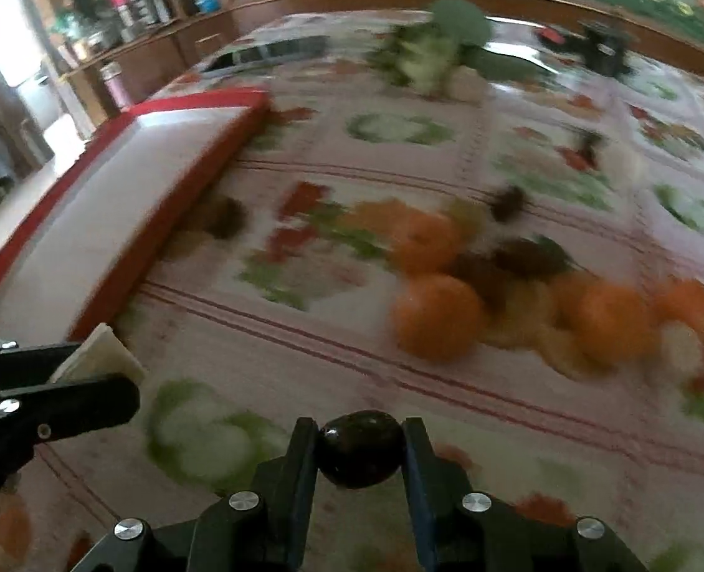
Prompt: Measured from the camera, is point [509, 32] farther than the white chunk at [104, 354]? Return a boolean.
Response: True

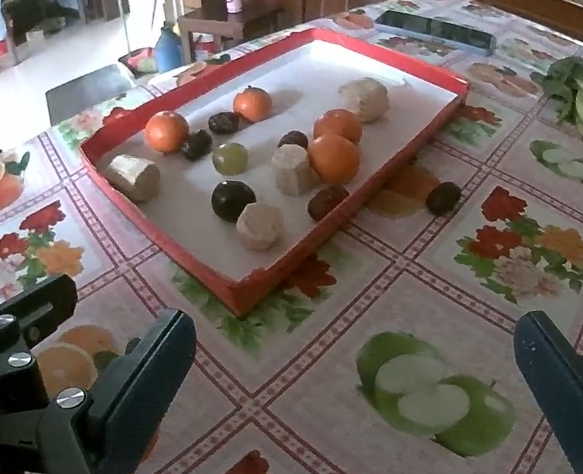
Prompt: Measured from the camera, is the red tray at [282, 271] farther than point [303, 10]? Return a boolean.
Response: False

